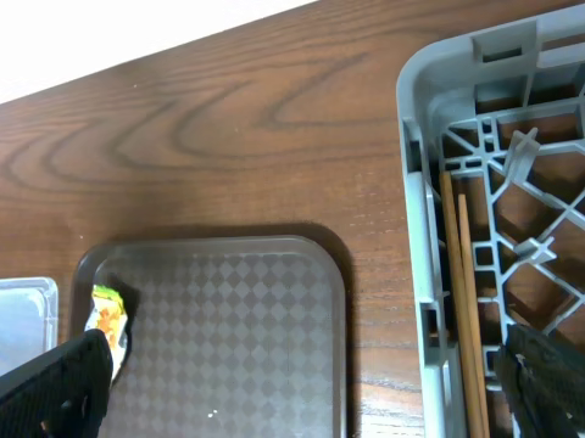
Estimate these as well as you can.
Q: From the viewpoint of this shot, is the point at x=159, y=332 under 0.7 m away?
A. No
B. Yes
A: B
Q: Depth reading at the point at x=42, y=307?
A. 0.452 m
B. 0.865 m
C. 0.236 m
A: A
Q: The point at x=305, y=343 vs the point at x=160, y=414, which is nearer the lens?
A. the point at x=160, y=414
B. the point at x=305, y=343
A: B
